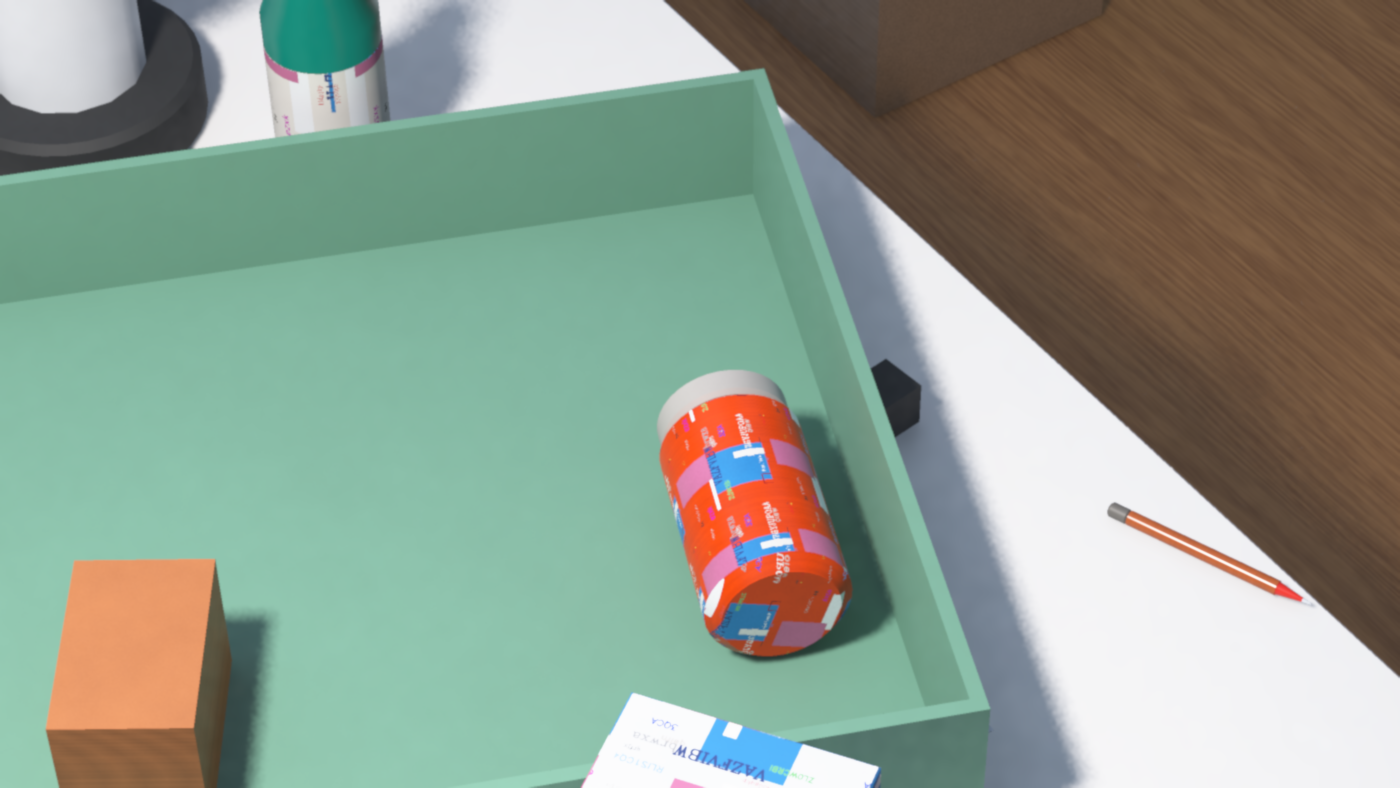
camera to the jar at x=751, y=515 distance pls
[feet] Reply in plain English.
The jar at x=751, y=515 is at a depth of 5 feet.
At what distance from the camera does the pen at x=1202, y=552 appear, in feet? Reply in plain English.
The depth of the pen at x=1202, y=552 is 5 feet.
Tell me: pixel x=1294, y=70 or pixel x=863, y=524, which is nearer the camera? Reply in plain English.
In the depth comparison of pixel x=1294, y=70 and pixel x=863, y=524, the closer one is pixel x=863, y=524.
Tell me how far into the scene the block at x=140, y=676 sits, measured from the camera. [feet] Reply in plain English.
The block at x=140, y=676 has a depth from the camera of 4 feet.
